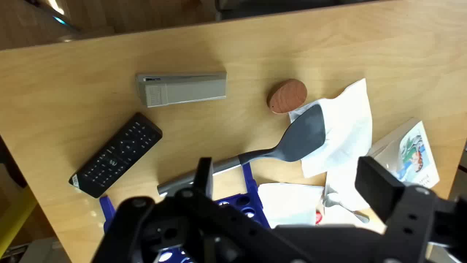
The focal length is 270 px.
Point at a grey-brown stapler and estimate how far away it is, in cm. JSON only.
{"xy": [184, 89], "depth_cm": 38.3}
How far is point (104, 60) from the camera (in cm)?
39.5
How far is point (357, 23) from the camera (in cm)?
45.1
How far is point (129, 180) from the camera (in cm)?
48.2
